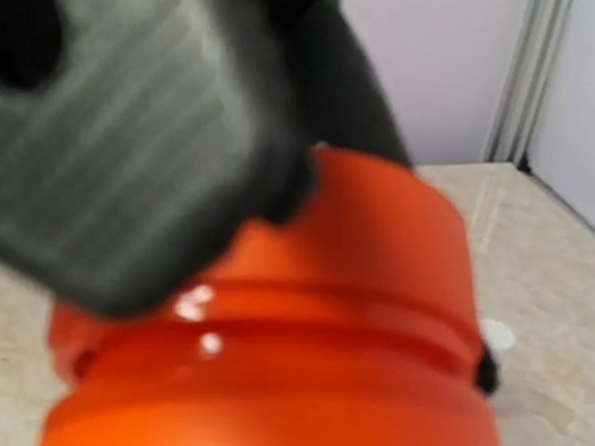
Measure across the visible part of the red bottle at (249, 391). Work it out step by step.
Physical size ≈ 3.9 cm
Endpoints: (74, 391), (479, 391)
Apparent size = 479 - 74 = 405 px
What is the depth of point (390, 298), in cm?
7.4
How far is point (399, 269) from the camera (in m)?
0.076
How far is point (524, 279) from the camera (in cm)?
64.8
